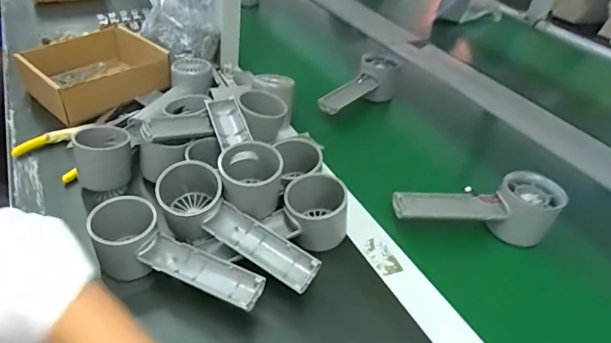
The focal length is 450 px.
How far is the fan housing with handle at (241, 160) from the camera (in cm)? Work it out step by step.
Opposite edges: (235, 100), (255, 219)
True size ≈ 12.4 cm
Apparent size = √((255 − 235)² + (219 − 100)²) = 121 px
Depth = focal length × true size ÷ apparent size = 450 × 12.4 ÷ 121 = 46.1 cm
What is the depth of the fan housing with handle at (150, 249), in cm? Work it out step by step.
Opposite edges: (93, 208), (250, 312)
True size ≈ 15.8 cm
Apparent size = √((250 − 93)² + (312 − 208)²) = 188 px
Depth = focal length × true size ÷ apparent size = 450 × 15.8 ÷ 188 = 37.8 cm
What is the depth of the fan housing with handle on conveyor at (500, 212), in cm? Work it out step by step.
Opposite edges: (394, 193), (549, 231)
True size ≈ 16.4 cm
Apparent size = √((549 − 394)² + (231 − 193)²) = 160 px
Depth = focal length × true size ÷ apparent size = 450 × 16.4 ÷ 160 = 46.1 cm
